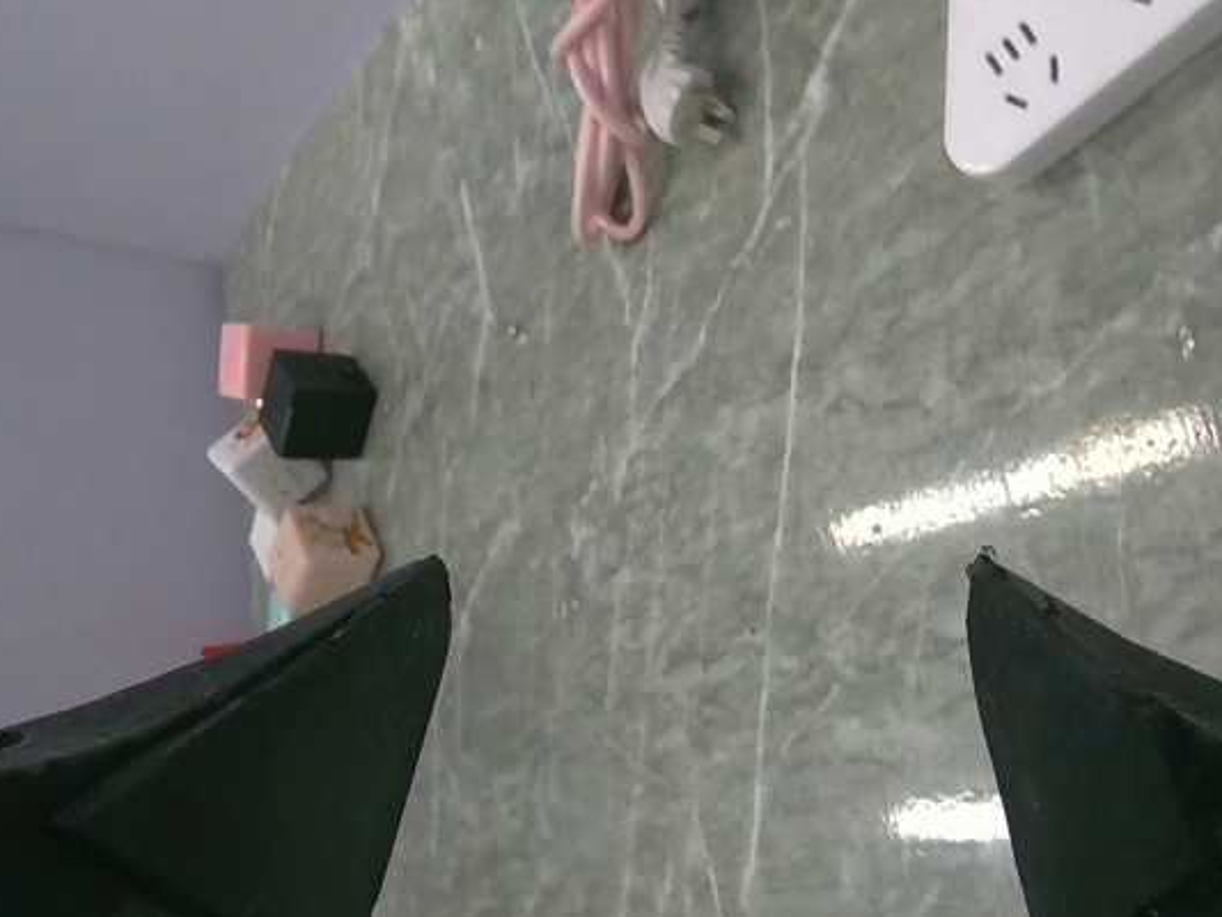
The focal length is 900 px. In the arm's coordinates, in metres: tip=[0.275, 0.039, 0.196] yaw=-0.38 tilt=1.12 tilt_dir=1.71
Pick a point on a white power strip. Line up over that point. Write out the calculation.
White power strip: at (1076, 14)
Spot straight below the gripper: (1150, 537)
Error right in the picture ≈ -0.005 m
Error up in the picture ≈ 0.154 m
Picture right, in the arm's axes = (cos(yaw), sin(yaw)) = (cos(-0.38), sin(-0.38)) = (0.929, -0.371)
Picture up, in the arm's axes = (-sin(yaw), cos(yaw)) = (0.371, 0.929)
Move = error right × picture right + error up × picture up = -0.005 × (0.929, -0.371) + 0.154 × (0.371, 0.929) = (0.052, 0.145) m
Goal = tip + move = (0.275, 0.039) + (0.052, 0.145) = (0.327, 0.184) m
Length of the move = √(0.052² + 0.145²) = 0.154 m
Lined up to begin with (within 0.02 m)? 0.154 ≥ 0.02, so no
